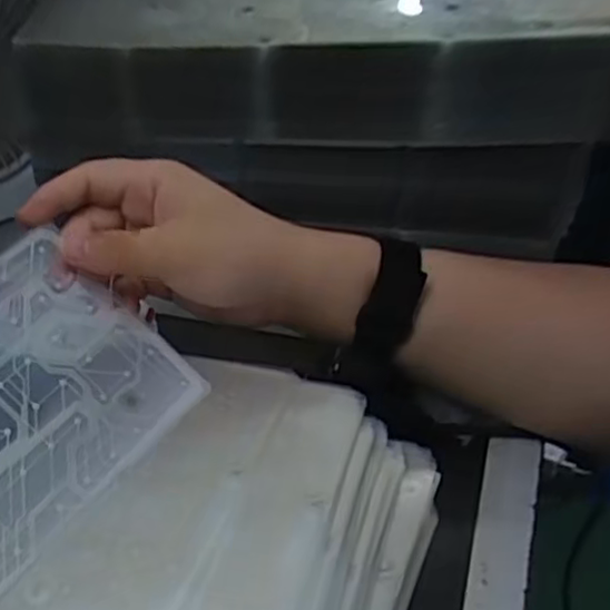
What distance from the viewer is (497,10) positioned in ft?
1.630

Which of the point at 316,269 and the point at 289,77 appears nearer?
the point at 316,269

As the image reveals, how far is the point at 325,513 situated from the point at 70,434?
4.95 inches

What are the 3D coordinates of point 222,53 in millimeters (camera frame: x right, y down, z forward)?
(-54, -147, 472)

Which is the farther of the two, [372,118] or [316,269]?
[372,118]

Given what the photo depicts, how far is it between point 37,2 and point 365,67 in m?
0.269

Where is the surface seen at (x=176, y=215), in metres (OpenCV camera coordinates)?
(-0.067, -0.044, 0.377)

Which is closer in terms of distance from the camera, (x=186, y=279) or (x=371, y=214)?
(x=186, y=279)

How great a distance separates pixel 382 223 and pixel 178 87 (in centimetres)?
15.9

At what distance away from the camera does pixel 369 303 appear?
398mm

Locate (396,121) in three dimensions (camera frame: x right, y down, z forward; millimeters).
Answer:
(50, -105, 484)

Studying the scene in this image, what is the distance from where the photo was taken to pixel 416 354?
0.403m

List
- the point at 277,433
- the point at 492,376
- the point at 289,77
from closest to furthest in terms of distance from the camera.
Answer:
the point at 277,433
the point at 492,376
the point at 289,77

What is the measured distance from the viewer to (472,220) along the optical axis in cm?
50.4

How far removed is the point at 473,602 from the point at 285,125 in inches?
12.14

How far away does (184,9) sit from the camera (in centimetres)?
52.3

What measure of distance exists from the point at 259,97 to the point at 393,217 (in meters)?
0.116

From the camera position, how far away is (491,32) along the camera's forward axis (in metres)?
0.461

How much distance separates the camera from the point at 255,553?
30.0cm

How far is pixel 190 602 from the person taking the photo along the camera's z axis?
0.280 meters

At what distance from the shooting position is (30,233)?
36.3 cm

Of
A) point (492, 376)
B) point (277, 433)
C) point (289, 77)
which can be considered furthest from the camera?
point (289, 77)

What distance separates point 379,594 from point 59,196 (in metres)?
0.246
